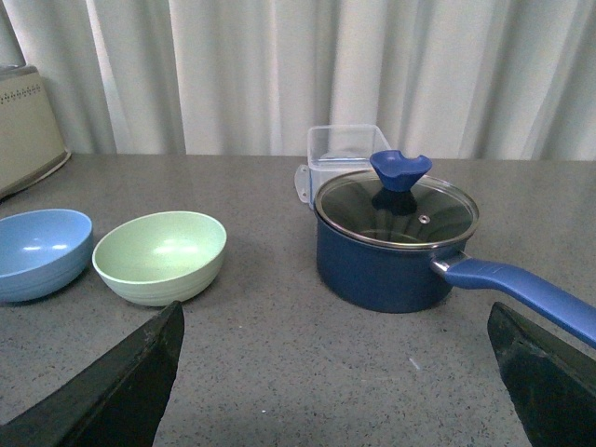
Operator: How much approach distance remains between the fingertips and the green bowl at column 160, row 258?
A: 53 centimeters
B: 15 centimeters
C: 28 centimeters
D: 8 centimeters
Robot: C
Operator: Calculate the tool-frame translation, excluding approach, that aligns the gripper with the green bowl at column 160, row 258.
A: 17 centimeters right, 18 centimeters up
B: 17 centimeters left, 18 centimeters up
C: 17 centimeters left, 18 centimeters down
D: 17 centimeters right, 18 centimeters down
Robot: C
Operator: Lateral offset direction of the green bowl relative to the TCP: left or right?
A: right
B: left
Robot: B
